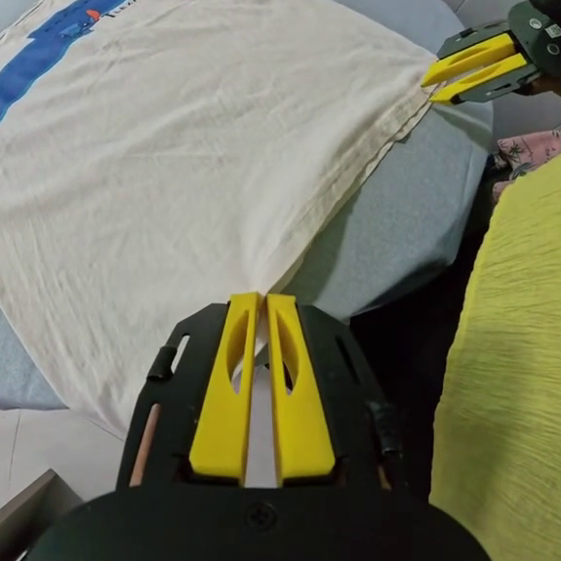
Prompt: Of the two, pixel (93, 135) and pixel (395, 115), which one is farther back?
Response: Comparing how far pixel (93, 135) and pixel (395, 115) are from the camera, the farther is pixel (395, 115).

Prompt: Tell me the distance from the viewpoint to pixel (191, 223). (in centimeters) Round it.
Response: In this image, the depth of pixel (191, 223) is roughly 22 cm.

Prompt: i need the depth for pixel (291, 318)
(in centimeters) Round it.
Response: The camera is separated from pixel (291, 318) by 11 cm.

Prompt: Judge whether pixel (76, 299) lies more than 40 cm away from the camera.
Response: no

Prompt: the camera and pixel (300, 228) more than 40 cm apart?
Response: no

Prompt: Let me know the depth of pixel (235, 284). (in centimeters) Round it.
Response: Looking through the camera, pixel (235, 284) is about 21 cm away.

